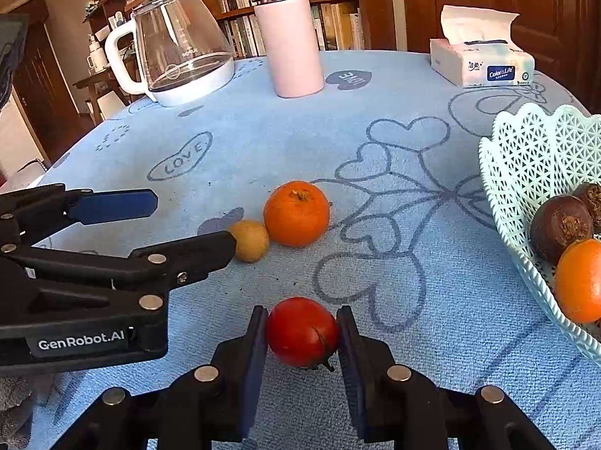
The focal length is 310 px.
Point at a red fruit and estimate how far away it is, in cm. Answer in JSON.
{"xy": [301, 330], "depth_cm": 10.7}
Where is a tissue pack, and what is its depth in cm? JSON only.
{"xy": [477, 53], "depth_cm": 28.0}
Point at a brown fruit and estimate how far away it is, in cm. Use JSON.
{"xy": [561, 220], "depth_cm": 12.7}
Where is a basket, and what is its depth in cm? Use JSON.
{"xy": [536, 155], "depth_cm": 16.8}
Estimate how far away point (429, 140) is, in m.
0.239
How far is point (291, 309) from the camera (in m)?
0.114
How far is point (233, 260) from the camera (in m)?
0.189
